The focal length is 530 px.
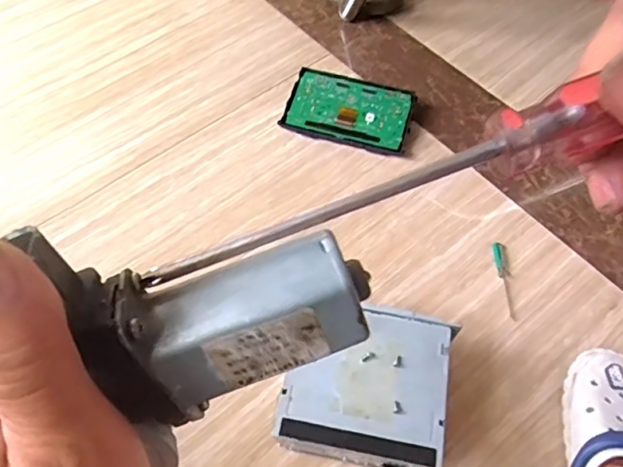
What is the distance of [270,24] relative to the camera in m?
0.954

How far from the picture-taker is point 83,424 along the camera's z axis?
13.6 cm

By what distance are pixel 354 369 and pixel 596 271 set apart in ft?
1.309

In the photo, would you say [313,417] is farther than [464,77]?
No

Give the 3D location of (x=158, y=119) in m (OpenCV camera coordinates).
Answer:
(-0.248, -0.186, 0.861)

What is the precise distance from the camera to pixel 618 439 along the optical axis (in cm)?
54.3

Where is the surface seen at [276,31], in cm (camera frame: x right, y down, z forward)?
(-6.4, -36.3, 95.1)

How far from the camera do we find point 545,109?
0.154 metres

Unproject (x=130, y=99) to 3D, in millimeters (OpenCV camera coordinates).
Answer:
(-305, -226, 891)

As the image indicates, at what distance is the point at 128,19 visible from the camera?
96.6cm

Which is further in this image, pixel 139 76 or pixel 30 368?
pixel 139 76

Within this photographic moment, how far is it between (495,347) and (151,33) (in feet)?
2.552

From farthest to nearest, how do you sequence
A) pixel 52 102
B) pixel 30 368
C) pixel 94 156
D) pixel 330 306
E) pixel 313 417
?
pixel 52 102, pixel 94 156, pixel 313 417, pixel 330 306, pixel 30 368

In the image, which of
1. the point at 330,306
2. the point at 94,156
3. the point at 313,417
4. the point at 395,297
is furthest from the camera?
the point at 94,156

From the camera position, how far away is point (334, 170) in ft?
2.670

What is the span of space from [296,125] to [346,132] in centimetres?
7.9

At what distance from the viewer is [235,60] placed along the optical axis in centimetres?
90.3

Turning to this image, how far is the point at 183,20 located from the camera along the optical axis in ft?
3.159

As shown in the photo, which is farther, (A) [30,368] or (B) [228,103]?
(B) [228,103]

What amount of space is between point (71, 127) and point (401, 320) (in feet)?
1.972

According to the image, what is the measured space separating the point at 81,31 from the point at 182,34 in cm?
18.0

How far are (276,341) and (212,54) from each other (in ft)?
2.788

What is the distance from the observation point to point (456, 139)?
0.837 meters
